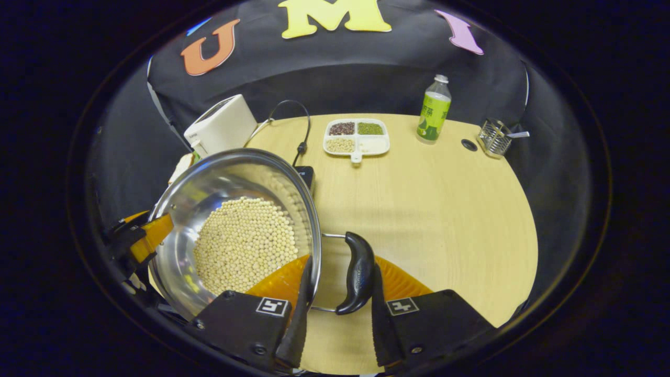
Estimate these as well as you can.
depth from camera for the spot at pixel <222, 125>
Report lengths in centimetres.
The camera is 33.4cm from the spot at pixel <222, 125>.
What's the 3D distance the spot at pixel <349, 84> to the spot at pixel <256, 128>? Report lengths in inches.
I'd say 15.0in.
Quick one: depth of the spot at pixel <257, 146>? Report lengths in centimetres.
The camera is 45.6cm from the spot at pixel <257, 146>.
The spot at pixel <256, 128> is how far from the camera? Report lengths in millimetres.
About 526mm.
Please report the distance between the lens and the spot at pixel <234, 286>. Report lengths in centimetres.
Estimated at 15.4cm.
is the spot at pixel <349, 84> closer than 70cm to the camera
yep
